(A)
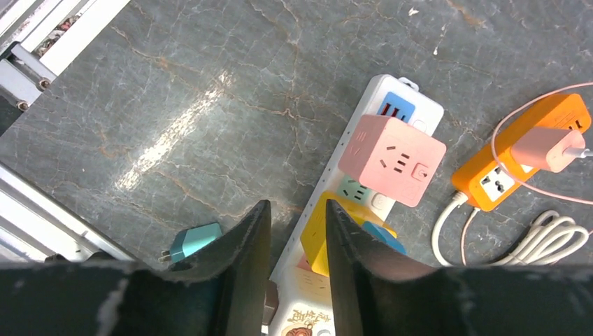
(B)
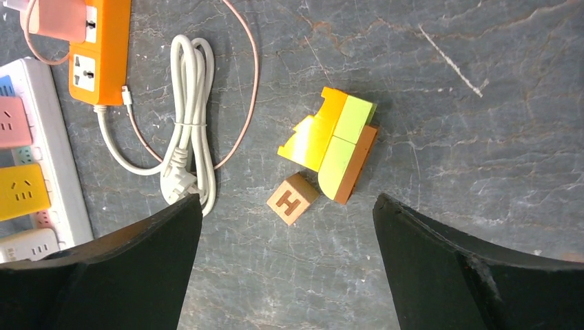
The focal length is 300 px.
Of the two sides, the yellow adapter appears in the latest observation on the left.
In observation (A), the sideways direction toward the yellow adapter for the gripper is right.
